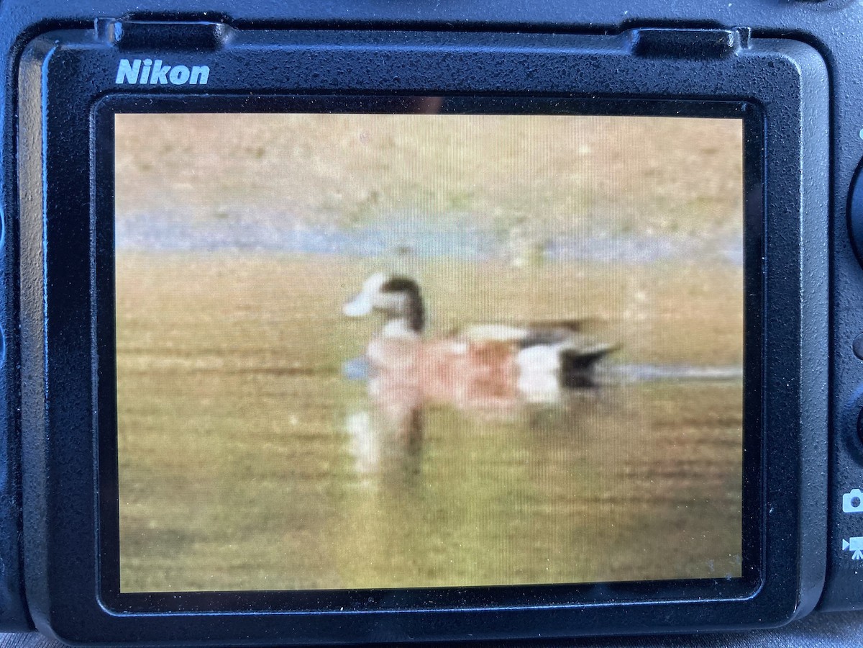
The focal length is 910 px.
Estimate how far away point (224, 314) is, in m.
0.092
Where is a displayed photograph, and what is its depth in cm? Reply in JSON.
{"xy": [428, 348], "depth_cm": 9.3}
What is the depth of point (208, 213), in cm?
9.2
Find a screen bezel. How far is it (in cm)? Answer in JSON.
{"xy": [430, 592], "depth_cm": 9.5}
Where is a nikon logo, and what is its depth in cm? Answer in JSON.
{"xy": [160, 73], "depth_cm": 9.3}
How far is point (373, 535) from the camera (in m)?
0.094
